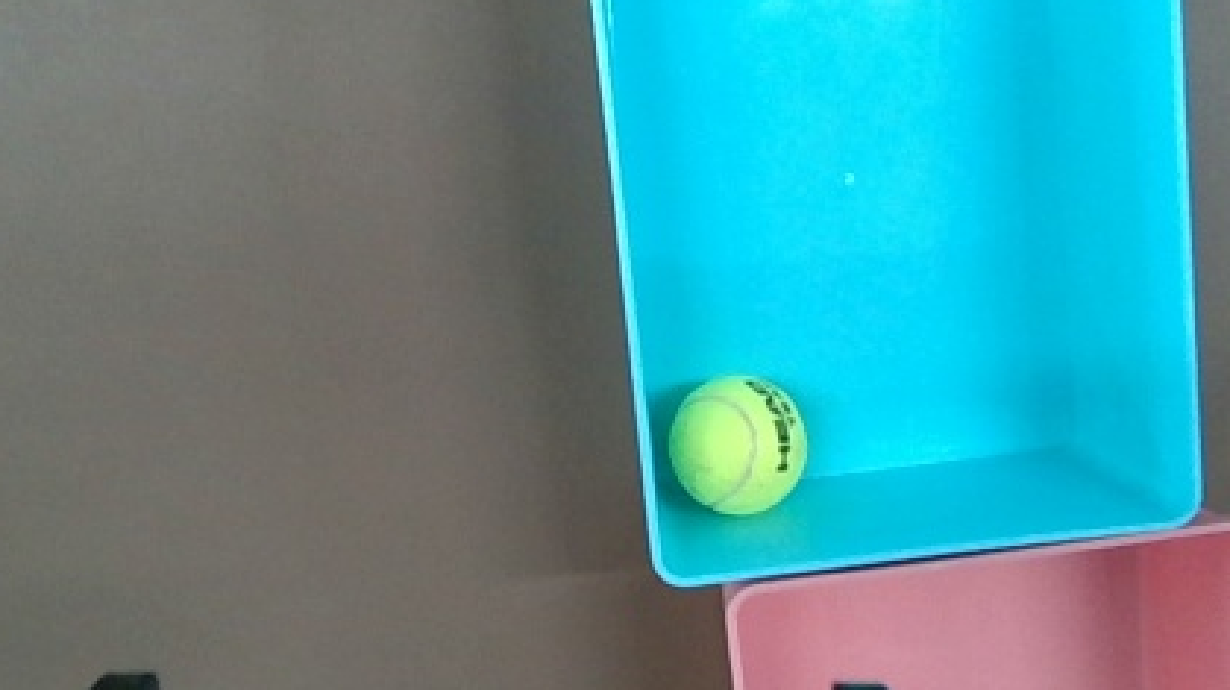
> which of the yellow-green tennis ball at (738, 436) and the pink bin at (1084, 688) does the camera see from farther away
pink bin
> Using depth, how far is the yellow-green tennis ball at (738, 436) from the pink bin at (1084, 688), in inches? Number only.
10
